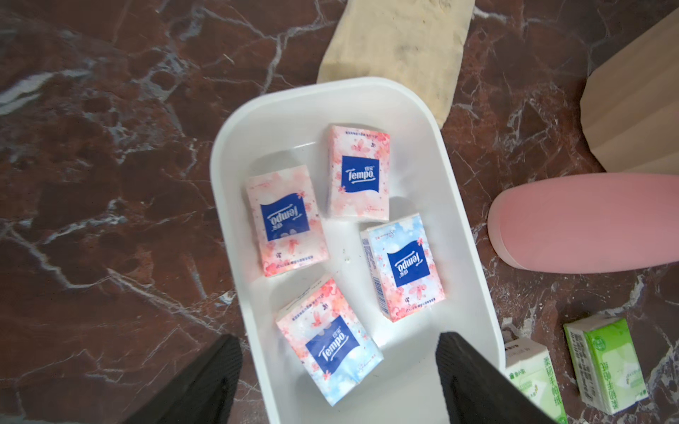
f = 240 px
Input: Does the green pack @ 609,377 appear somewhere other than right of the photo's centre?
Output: No
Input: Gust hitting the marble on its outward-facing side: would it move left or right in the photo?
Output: Right
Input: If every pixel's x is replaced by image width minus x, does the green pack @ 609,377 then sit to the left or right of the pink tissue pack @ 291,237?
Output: Left
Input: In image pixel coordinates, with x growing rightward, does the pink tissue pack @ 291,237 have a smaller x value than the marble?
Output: No
